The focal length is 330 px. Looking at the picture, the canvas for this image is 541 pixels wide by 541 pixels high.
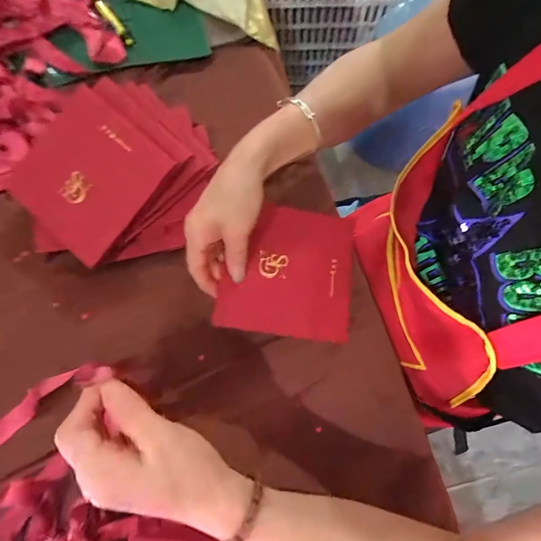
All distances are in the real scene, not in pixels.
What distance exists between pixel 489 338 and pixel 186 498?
221 mm

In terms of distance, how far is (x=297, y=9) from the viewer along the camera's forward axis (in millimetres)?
820

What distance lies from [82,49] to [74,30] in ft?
0.07

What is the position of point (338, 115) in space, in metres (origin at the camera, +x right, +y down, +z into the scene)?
(0.068, -0.153, 0.327)

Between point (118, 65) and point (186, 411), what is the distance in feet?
1.35

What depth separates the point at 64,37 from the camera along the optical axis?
1.458 ft

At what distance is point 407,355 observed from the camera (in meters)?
0.38

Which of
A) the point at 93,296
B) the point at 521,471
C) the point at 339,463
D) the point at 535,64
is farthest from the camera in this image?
the point at 521,471

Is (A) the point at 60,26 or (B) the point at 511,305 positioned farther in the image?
(A) the point at 60,26

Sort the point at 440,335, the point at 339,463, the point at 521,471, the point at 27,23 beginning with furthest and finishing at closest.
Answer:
1. the point at 521,471
2. the point at 27,23
3. the point at 339,463
4. the point at 440,335

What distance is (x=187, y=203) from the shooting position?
1.196ft

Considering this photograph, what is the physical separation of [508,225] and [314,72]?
0.99 meters

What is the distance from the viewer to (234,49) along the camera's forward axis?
0.44 metres

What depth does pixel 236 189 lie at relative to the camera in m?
0.28

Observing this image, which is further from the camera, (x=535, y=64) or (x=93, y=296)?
(x=93, y=296)

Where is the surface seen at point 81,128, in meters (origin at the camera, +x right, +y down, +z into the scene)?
(-0.194, -0.147, 0.354)

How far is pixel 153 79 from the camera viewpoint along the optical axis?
421 mm

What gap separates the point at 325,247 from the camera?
0.36 meters

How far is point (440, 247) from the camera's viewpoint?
320 millimetres

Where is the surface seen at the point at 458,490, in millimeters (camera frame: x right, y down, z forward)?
(449, 525, 758)

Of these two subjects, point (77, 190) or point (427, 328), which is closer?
point (427, 328)

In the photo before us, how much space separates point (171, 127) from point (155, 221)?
0.347ft

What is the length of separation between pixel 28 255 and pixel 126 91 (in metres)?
0.21
